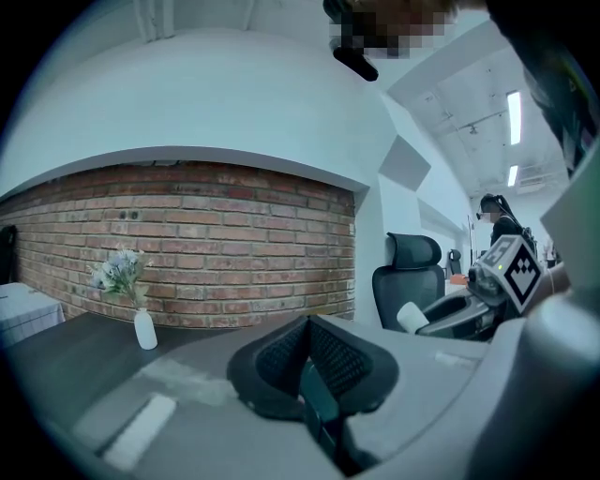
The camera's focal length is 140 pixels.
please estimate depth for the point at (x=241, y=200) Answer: 53.8 cm.
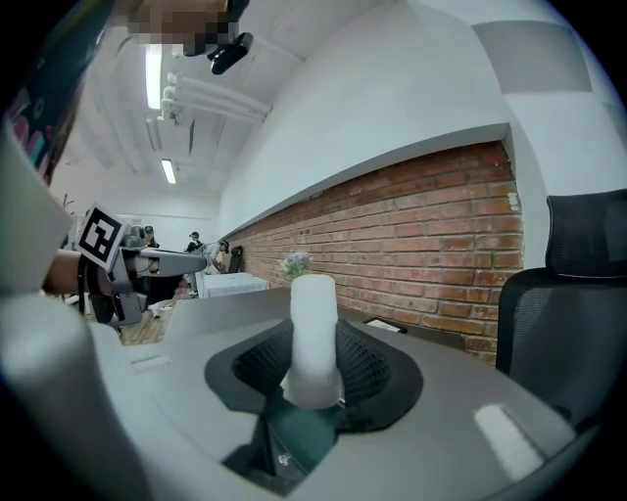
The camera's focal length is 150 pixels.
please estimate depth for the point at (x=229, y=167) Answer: 296.4 cm.
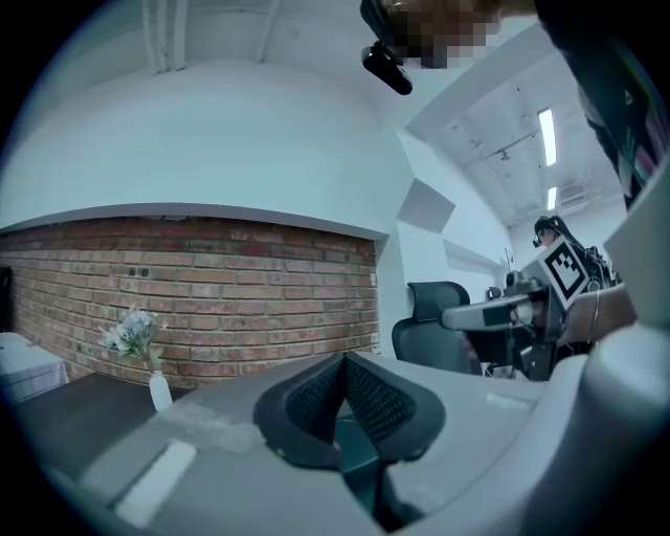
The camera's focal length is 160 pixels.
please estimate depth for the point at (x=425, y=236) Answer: 78.3 cm.
